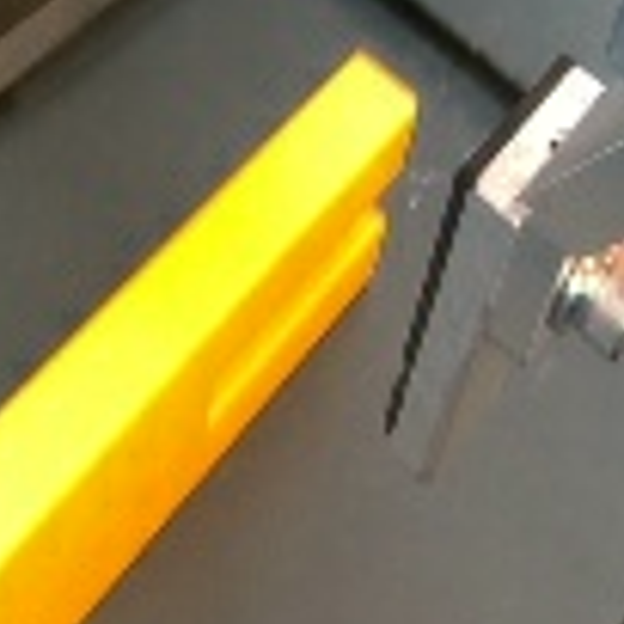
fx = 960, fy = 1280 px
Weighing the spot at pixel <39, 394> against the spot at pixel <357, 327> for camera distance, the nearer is the spot at pixel <39, 394>.
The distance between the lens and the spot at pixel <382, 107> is 24.7 cm.
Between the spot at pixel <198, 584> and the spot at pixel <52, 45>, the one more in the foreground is the spot at pixel <198, 584>.
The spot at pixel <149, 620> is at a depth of 22.6 cm.
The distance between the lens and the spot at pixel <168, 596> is 23.0 cm.
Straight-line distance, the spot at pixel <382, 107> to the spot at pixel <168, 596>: 10.5 cm.
